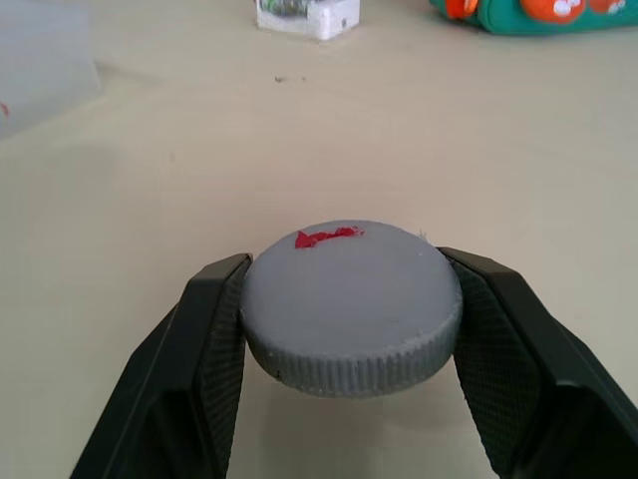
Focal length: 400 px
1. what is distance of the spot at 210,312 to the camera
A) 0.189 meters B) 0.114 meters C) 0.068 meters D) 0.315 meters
C)
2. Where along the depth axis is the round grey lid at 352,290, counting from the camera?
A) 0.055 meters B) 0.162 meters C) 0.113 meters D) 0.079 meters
D)
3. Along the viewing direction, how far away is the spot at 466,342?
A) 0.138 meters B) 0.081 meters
B)
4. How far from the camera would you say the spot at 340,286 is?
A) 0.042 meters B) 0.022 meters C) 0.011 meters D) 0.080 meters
D)
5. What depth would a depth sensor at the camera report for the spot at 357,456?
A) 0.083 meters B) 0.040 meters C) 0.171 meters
A)
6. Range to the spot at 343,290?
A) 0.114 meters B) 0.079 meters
B)
